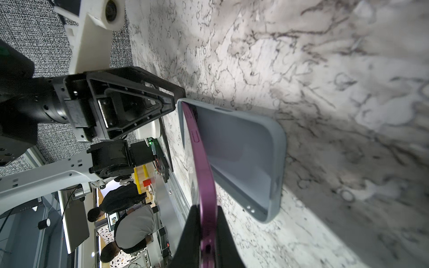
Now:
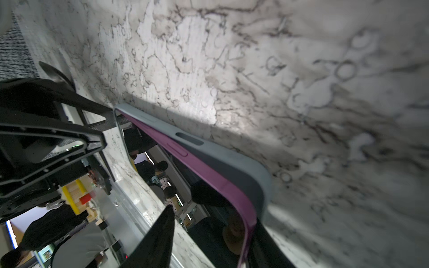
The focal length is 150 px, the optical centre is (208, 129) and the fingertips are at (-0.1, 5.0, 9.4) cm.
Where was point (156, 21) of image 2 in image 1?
[233, 43]
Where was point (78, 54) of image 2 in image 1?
[167, 67]
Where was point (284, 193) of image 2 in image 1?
[345, 214]
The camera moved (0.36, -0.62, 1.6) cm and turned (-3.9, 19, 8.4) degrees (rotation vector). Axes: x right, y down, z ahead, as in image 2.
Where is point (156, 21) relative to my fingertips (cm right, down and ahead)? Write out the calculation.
Match in image 1: (233, 43)
Lens distortion: small, but non-square pixels can throw off triangulation
Depth by eye ≈ 8.8 cm
Right of the camera ≈ -3.0 cm
Down from the camera ≈ -5.9 cm
Offset = (right, down, depth) - fingertips = (-3.0, -5.9, 8.8) - (-0.1, 5.0, 9.4) = (-2.9, -10.9, -0.6) cm
Between the fingers? no
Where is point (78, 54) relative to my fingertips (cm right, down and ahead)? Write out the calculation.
Match in image 1: (167, 67)
Lens distortion: small
Without the rotation = (167, 67) rotated by (3.9, -19, -8.4) degrees = (91, 54)
Parallax in x = 91 - 78 = 13 px
Pixels from centre = 91 - 208 = -117 px
Depth = (focal length · move right - pixels from centre · move ahead) / parallax = (150 · 0.36 - (-117) · 1.6) / 13 = (54 - (-187.2)) / 13 = 241.2 / 13 = 18.6 cm
Right of the camera ≈ -16.1 cm
Down from the camera ≈ -8.7 cm
Offset = (right, down, depth) - fingertips = (-16.1, -8.7, 18.6) - (-0.1, 5.0, 9.4) = (-16.0, -13.7, 9.2) cm
Between the fingers? no
